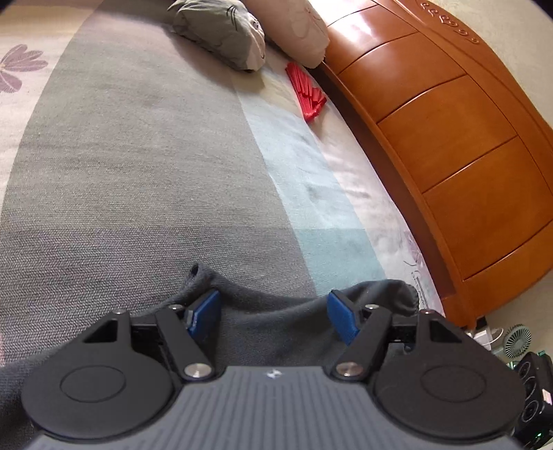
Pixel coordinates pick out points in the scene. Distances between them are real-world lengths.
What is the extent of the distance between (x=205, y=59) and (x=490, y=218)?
71.4cm

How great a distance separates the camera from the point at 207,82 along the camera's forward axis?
28.5cm

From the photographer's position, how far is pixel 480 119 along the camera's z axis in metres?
0.502

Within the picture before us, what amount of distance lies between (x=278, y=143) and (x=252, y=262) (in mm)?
196

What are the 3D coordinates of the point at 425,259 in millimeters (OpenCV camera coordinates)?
(395, 68, 586)

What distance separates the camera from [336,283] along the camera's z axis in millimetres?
259

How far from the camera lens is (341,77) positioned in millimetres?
763

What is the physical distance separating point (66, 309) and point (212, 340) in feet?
0.266

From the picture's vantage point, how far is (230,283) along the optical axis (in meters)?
0.164

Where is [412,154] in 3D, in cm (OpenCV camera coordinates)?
(38.9, -22.1, 62.3)

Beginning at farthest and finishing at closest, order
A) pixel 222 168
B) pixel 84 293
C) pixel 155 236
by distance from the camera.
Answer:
pixel 222 168, pixel 155 236, pixel 84 293

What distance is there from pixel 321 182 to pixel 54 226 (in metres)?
0.325

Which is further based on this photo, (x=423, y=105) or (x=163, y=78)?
(x=423, y=105)

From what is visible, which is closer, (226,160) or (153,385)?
(153,385)

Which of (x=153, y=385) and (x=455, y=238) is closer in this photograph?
(x=153, y=385)

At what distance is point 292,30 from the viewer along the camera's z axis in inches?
22.17

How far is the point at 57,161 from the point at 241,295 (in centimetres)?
15.2

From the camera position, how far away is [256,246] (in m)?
0.207

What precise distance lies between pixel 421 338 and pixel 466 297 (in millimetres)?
628

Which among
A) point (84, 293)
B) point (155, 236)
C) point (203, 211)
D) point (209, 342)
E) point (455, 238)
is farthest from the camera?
point (455, 238)

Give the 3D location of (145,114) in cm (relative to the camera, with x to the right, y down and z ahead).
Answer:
(-11.3, -10.5, 18.9)

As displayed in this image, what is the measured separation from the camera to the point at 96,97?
0.515ft

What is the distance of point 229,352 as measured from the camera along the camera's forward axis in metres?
0.133
